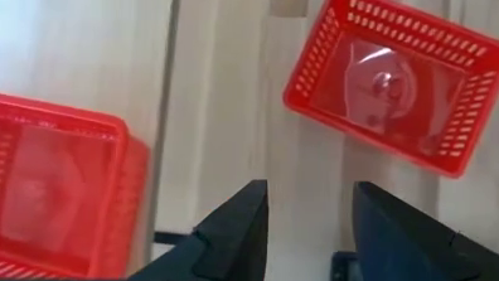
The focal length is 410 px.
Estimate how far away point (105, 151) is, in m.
0.258
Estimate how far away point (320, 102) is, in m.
0.389
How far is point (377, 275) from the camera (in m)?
0.087
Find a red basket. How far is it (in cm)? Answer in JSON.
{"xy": [398, 74], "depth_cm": 38.3}
